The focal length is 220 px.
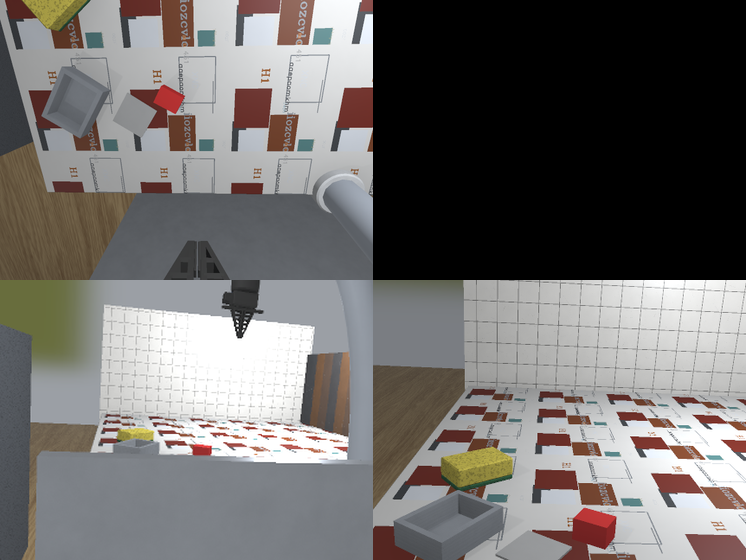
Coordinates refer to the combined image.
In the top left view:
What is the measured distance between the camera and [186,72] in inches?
14.74

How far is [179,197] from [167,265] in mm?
369

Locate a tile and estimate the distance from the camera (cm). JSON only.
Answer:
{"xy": [134, 115], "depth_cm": 40.5}

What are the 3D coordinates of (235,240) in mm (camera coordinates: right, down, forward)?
(177, 360, 776)

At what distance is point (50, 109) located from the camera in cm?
39.1

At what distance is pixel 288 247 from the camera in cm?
73.1

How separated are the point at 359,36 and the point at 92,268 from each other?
1707 millimetres

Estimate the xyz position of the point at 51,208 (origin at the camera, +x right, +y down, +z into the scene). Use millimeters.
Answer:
(-770, 391, 1301)

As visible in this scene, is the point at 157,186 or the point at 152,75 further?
the point at 157,186

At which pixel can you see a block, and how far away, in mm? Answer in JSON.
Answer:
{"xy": [169, 99], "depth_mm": 365}

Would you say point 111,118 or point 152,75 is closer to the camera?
point 152,75

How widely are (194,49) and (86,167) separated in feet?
1.01

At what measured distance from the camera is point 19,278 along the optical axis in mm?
1516

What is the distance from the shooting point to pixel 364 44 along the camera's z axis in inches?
13.16

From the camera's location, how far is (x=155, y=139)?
0.42 metres

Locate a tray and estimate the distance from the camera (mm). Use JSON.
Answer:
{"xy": [75, 101], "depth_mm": 407}

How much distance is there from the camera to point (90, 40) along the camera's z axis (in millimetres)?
373

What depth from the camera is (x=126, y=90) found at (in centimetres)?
39.4

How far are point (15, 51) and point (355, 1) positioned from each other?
0.55 meters

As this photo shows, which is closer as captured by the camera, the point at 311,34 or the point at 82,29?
the point at 311,34
